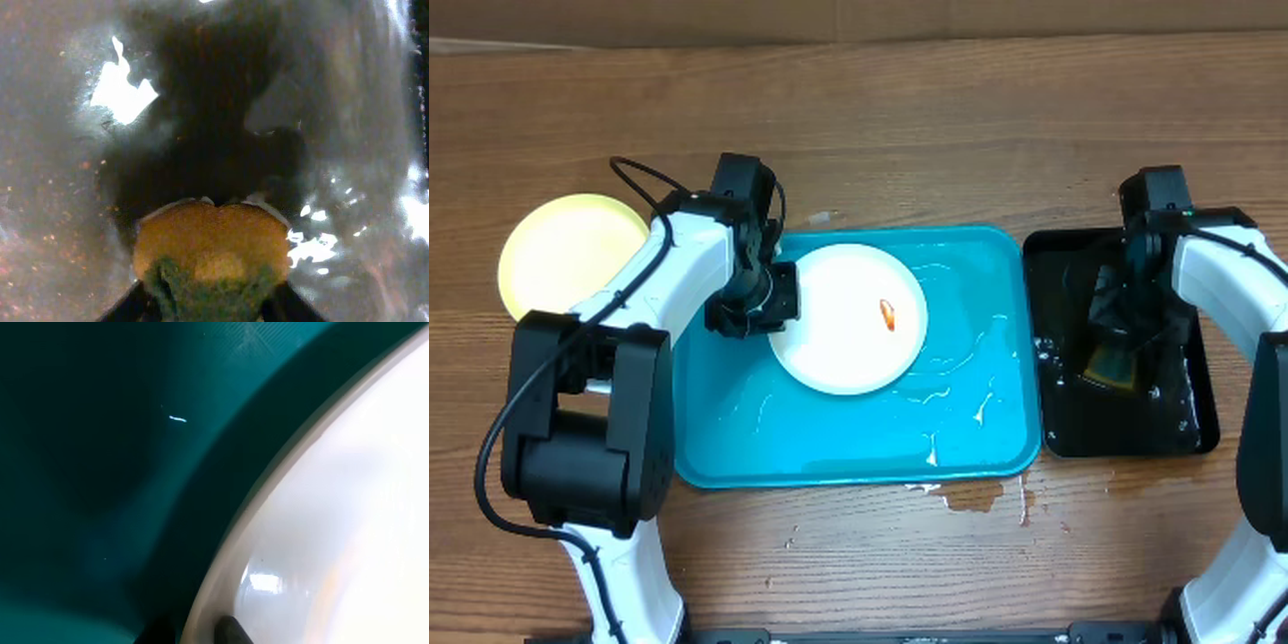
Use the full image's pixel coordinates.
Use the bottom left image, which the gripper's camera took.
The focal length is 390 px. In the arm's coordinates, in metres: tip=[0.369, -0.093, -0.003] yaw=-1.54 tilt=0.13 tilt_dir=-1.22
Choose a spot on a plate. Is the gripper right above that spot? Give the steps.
Plate: at (407, 520)
Where the gripper would land: (190, 634)
Gap right in the picture ≈ 0.049 m
Gap up in the picture ≈ 0.030 m
Picture right, in the arm's axes = (cos(yaw), sin(yaw)) = (cos(-1.54), sin(-1.54)) = (0.031, -1.000)
Picture up, in the arm's axes = (-sin(yaw), cos(yaw)) = (1.000, 0.031)
Move = gap right · picture right + gap up · picture up = 0.049 · (0.031, -1.000) + 0.030 · (1.000, 0.031) = (0.032, -0.048) m
Target = tip + move = (0.369, -0.093) + (0.032, -0.048) = (0.401, -0.141) m
Length of the move = √(0.032² + (-0.048)²) = 0.058 m
Lined up (within 0.02 m)? 0.058 ≥ 0.02, so no
